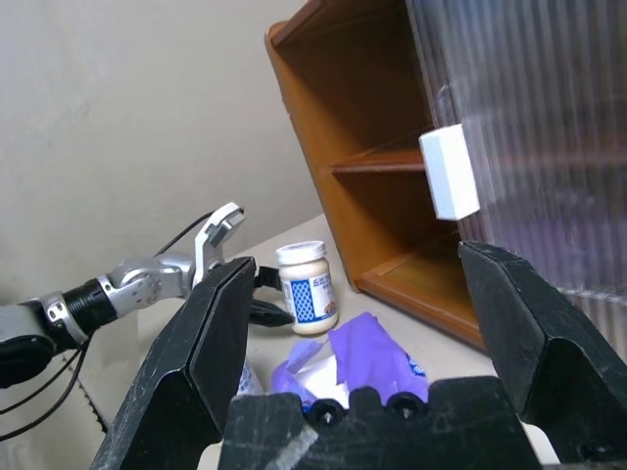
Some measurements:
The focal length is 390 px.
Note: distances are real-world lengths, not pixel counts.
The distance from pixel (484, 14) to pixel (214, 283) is 8 inches.
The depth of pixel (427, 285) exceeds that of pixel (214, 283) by 13 inches.
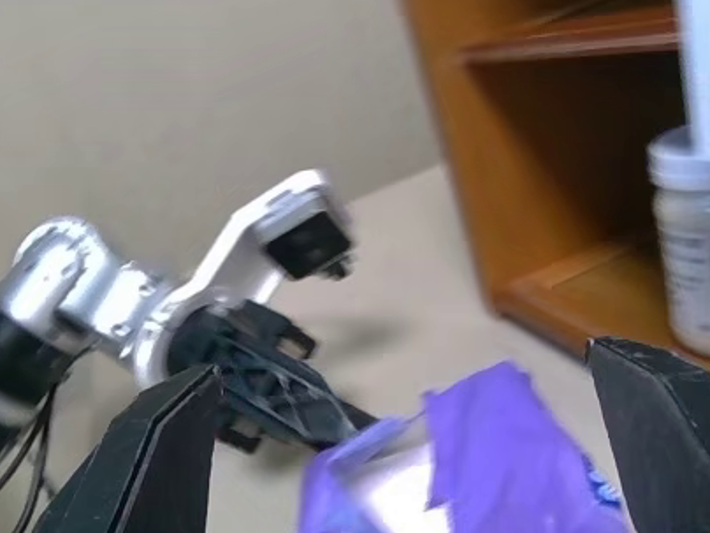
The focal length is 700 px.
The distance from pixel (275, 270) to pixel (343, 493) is 6 inches.
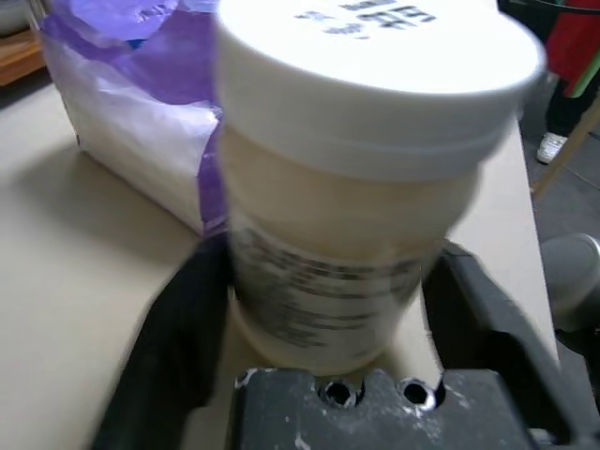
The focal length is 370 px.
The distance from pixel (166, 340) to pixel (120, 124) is 3 inches.
